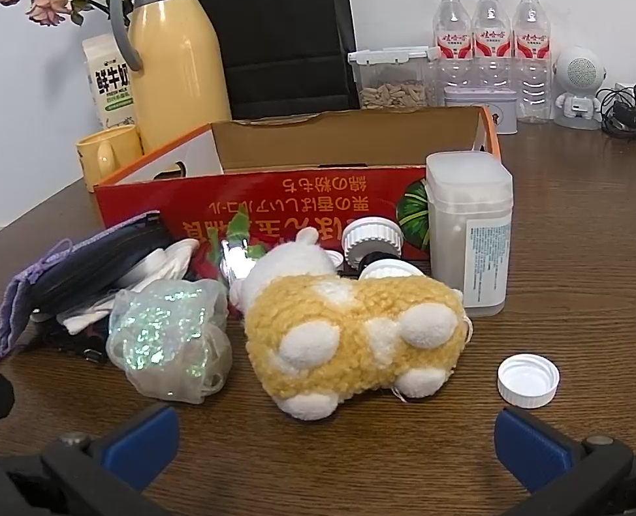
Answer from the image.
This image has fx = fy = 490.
Pixel (x=521, y=290) lies at roughly 28.9 centimetres from the camera.
The estimated depth of pixel (x=322, y=232) from the camera is 34.6 centimetres.
The distance between the lens and pixel (x=38, y=69) is 91.7 centimetres.
In the depth comparison of pixel (x=328, y=511) and pixel (x=555, y=293), the closer one is pixel (x=328, y=511).
Out of pixel (x=59, y=314) and pixel (x=594, y=224), the one further from the camera is pixel (x=594, y=224).
From pixel (x=594, y=224) to pixel (x=521, y=290) it is 13.5 centimetres.
The 3D distance between pixel (x=59, y=314) and pixel (x=555, y=293) comes to 30.9 centimetres.
